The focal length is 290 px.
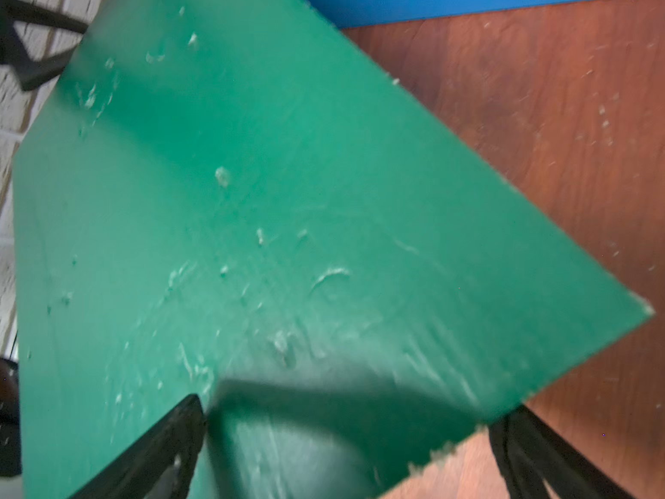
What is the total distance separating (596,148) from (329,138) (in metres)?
0.169

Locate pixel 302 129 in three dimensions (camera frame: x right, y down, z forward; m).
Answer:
(-0.010, -0.038, 0.098)

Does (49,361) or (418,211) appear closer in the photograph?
(418,211)

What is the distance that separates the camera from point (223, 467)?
100 mm

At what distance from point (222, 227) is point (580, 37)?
9.26 inches

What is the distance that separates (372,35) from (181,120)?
188 mm

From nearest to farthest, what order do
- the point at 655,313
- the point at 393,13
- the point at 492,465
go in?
the point at 655,313, the point at 492,465, the point at 393,13

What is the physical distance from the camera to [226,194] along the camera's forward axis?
4.44 inches

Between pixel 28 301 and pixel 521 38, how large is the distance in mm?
364

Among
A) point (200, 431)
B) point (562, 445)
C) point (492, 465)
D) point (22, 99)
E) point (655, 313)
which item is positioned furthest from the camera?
point (22, 99)

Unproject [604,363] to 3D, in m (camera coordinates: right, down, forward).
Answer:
(0.142, 0.055, 0.141)

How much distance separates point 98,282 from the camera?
6.10 inches

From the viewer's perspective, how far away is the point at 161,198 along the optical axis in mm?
136

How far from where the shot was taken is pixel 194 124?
13.2cm

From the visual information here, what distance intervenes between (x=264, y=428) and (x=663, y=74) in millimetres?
256

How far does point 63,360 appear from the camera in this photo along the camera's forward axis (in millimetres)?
163

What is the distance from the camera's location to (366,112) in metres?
0.086

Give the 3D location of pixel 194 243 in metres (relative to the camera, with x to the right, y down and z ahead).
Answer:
(-0.054, -0.002, 0.119)

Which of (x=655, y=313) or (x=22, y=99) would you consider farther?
(x=22, y=99)

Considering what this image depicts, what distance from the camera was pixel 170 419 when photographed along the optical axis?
80mm

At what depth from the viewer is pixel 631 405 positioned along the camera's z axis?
133 millimetres

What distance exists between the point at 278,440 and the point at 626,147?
0.717 ft

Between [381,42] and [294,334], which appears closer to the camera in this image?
[294,334]
